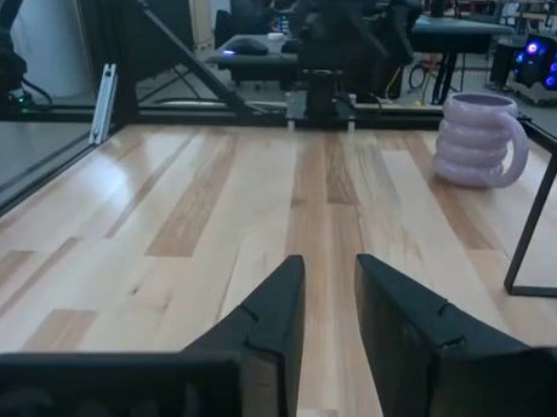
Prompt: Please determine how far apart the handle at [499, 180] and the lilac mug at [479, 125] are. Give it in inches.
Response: Around 2.7 in.

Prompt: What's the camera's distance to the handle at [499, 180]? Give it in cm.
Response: Somewhere near 46.2 cm.

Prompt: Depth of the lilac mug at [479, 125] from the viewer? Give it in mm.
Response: Maybe 462 mm.

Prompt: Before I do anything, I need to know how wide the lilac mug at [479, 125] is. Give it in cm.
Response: About 10.4 cm across.

